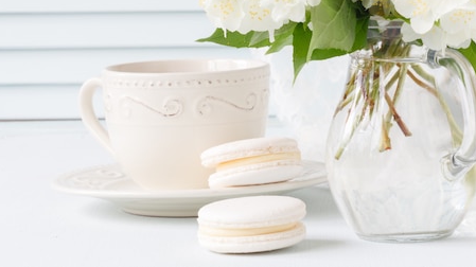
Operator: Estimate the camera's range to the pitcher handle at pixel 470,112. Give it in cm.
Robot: 83.5 cm
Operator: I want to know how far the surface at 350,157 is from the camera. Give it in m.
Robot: 0.848 m
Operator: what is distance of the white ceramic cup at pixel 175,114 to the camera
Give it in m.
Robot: 0.927 m
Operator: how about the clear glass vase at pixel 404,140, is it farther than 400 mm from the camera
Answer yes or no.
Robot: yes
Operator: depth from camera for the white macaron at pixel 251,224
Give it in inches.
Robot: 33.0 in
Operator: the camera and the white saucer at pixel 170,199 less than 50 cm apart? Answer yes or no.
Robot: no
